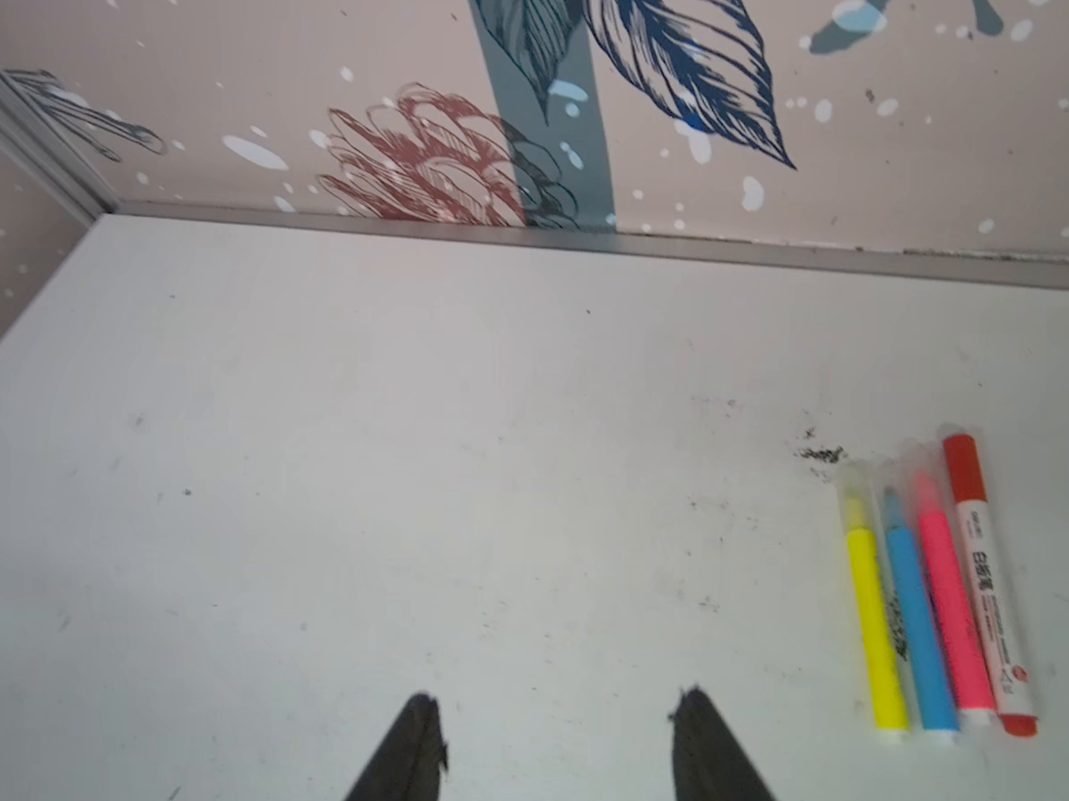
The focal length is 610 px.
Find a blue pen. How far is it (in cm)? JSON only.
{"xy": [938, 710], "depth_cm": 29.1}
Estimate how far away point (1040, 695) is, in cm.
29.6
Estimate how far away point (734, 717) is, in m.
0.32
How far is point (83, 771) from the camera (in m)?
0.37
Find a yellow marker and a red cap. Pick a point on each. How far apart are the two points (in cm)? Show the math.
Yellow marker: at (855, 486), depth: about 36.2 cm
Red cap: at (962, 449), depth: about 34.8 cm
Difference in the image plane: about 6.0 cm
Depth difference = 36.2 - 34.8 = 1.4 cm
Distance = sqrt(difference in the image plane^2 + depth difference^2) = sqrt(6.0^2 + 1.4^2) = 6.2 cm
